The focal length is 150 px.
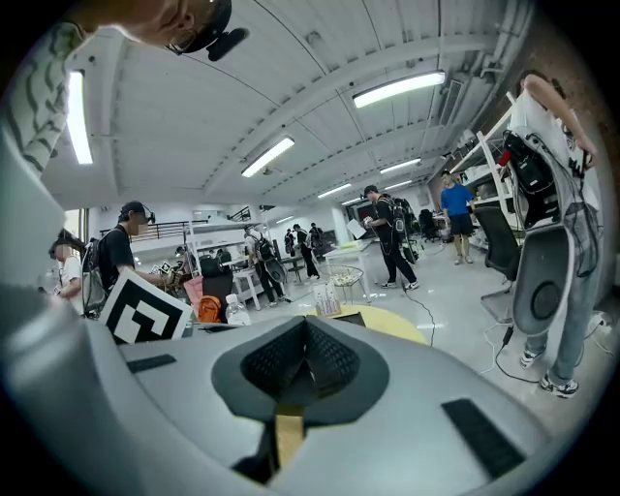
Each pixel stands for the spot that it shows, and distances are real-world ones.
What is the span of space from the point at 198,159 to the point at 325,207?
3484mm

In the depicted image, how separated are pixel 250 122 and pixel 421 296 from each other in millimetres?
3342

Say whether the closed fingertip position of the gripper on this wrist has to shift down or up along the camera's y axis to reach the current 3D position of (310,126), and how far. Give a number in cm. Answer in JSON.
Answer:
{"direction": "up", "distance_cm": 205.5}

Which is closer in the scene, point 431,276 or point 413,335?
point 413,335

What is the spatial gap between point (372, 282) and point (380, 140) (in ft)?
9.668

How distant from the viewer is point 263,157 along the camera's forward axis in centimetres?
203.8

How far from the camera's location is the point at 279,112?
151.5cm

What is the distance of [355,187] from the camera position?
14.989ft

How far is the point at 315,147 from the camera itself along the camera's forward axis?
8.831 ft

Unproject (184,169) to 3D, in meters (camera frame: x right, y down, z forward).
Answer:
(-2.330, -1.442, 2.034)

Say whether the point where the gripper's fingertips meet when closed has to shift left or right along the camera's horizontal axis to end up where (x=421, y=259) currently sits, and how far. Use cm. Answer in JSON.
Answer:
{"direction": "right", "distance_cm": 259.2}

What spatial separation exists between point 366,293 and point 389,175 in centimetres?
424.7

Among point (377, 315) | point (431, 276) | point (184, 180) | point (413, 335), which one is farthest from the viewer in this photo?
point (184, 180)

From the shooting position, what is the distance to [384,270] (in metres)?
2.958

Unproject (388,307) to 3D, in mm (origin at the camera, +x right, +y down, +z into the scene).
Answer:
(983, 762, 1632)

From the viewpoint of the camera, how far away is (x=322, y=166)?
336.3 centimetres

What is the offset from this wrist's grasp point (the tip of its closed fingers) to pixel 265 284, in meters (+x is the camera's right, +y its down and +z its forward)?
(-0.765, 0.602, 2.345)

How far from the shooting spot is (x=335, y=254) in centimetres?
203.7

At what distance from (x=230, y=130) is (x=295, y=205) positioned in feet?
9.945

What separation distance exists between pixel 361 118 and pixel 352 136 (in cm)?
49.5

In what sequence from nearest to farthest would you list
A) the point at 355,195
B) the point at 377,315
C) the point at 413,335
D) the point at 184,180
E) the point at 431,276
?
the point at 413,335 → the point at 377,315 → the point at 431,276 → the point at 184,180 → the point at 355,195

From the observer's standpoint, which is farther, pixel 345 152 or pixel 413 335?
pixel 345 152

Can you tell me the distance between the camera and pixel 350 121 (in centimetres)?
204.6

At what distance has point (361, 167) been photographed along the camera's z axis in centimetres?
398.0

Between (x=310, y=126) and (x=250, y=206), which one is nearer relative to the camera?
(x=310, y=126)

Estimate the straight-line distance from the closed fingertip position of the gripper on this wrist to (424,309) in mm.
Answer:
1903

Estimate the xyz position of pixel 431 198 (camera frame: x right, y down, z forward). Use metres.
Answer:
(4.232, -1.700, 4.131)
